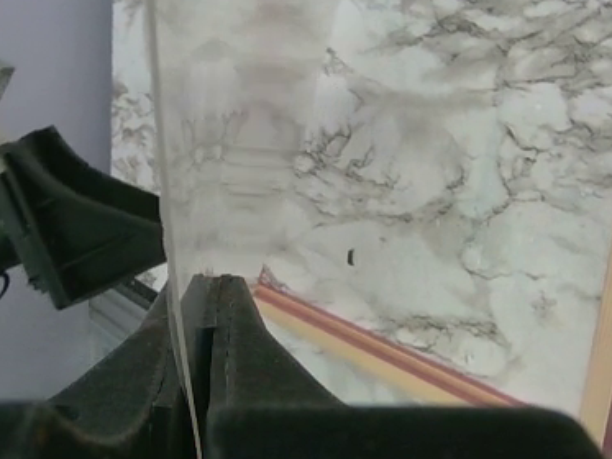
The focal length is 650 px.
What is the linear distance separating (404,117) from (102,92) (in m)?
0.497

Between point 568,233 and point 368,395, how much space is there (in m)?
0.215

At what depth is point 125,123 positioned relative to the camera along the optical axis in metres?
0.758

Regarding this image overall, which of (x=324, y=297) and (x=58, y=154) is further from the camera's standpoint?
(x=324, y=297)

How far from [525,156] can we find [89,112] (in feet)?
1.939

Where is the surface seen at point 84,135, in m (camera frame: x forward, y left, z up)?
(0.816, 0.291, 0.124)

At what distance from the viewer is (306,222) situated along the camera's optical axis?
55.4 cm

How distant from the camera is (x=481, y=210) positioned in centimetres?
43.2

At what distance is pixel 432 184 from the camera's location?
17.97 inches

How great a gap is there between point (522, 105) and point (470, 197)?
0.069 m

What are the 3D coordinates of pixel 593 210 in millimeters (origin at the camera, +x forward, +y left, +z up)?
(382, -162, 11)

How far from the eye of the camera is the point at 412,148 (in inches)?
18.30

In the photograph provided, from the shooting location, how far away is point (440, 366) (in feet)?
1.554

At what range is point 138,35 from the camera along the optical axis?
27.91 inches

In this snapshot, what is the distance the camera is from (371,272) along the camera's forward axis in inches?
19.99

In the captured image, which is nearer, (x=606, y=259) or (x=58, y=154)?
(x=606, y=259)

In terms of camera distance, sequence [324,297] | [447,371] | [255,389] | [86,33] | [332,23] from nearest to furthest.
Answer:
[255,389] → [447,371] → [332,23] → [324,297] → [86,33]

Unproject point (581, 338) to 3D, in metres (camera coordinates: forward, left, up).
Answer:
(0.398, -0.161, -0.064)

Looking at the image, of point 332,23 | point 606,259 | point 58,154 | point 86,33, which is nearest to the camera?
point 606,259

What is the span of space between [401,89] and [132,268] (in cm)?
22.7

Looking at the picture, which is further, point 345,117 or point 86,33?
point 86,33

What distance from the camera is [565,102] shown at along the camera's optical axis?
0.384 m

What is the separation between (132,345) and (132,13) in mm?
696
